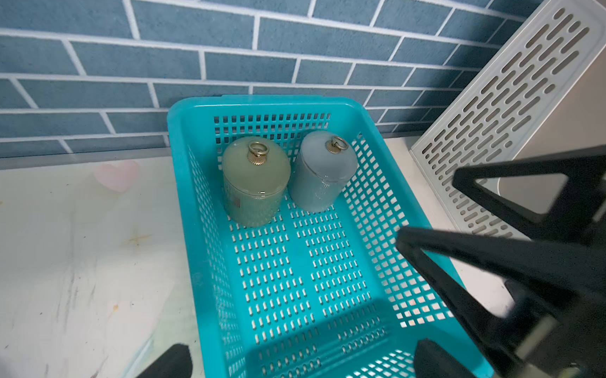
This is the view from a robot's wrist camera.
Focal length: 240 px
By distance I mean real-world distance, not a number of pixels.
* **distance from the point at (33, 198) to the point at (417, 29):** 542 mm.
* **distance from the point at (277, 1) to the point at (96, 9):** 171 mm.
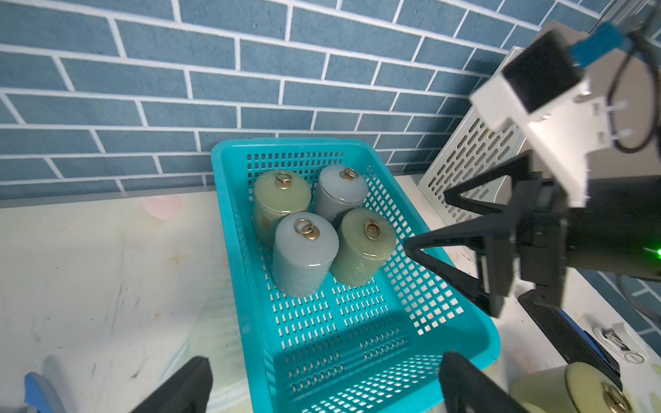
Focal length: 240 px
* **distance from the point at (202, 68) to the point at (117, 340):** 322 mm.
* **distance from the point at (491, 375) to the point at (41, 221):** 662 mm.
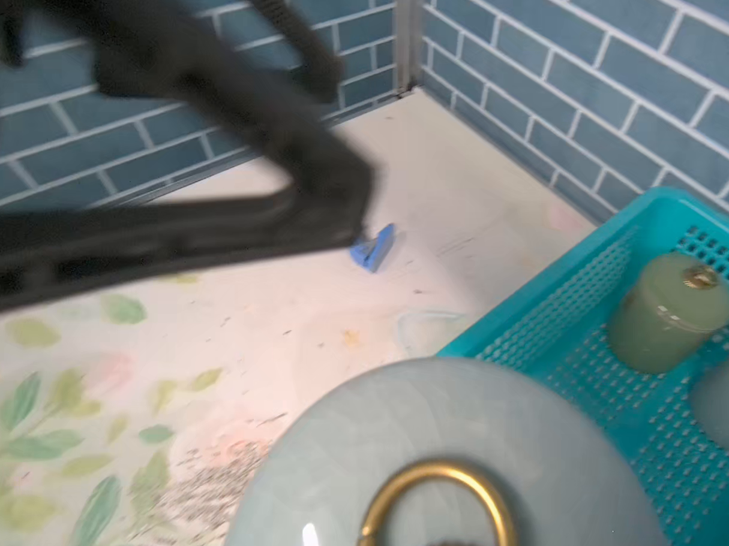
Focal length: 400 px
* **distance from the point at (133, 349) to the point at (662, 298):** 481 mm.
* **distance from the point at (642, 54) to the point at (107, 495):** 643 mm.
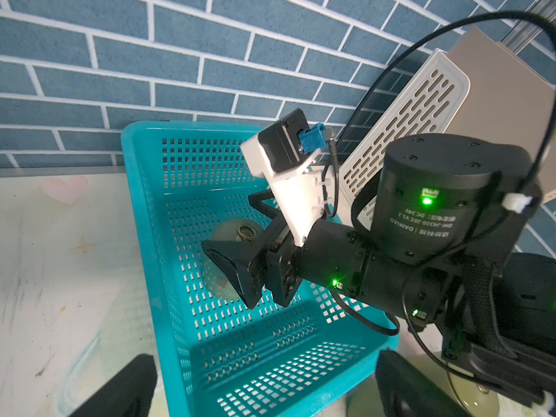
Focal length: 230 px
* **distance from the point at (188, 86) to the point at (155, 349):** 332 mm.
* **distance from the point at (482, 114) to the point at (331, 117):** 245 mm.
